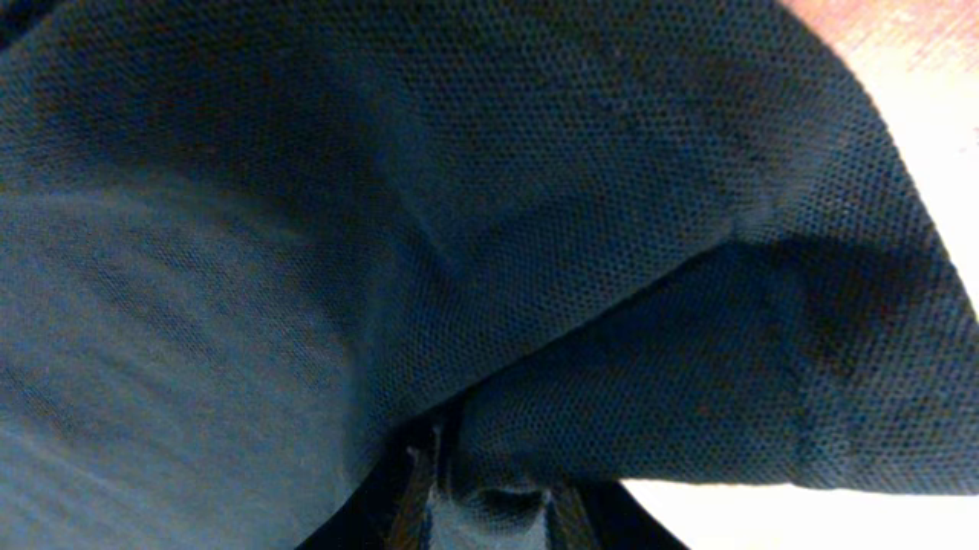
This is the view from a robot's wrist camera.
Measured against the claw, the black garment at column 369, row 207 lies left.
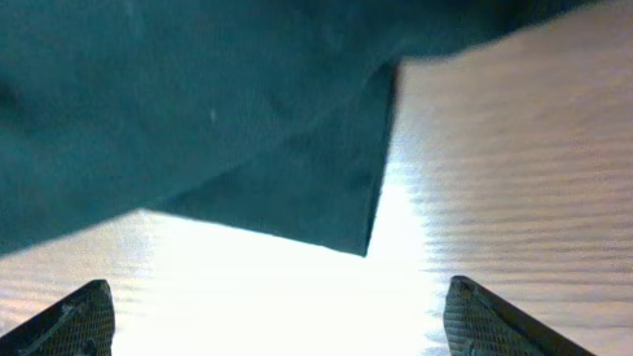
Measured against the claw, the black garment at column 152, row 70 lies left.
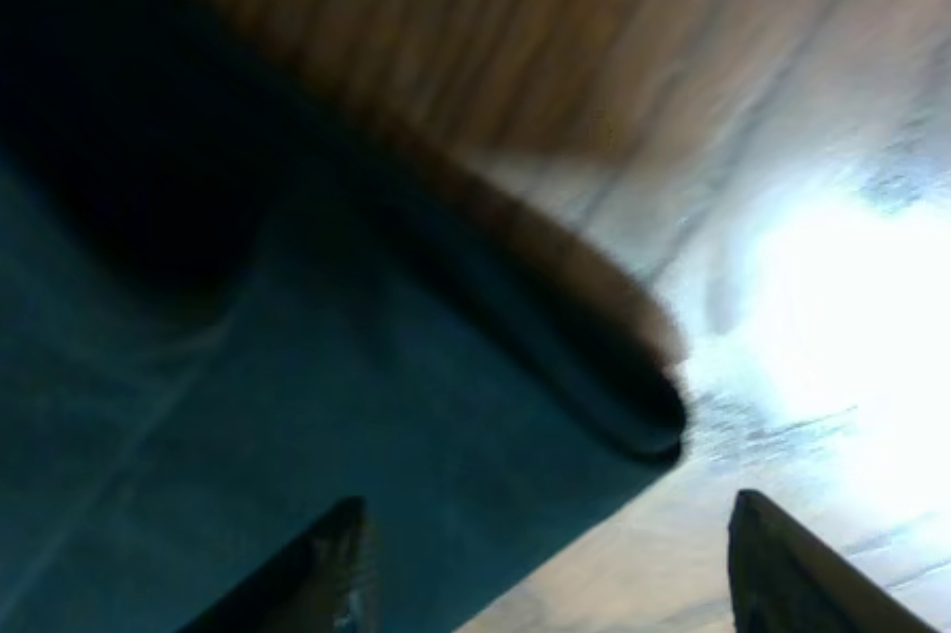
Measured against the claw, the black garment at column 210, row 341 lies left.
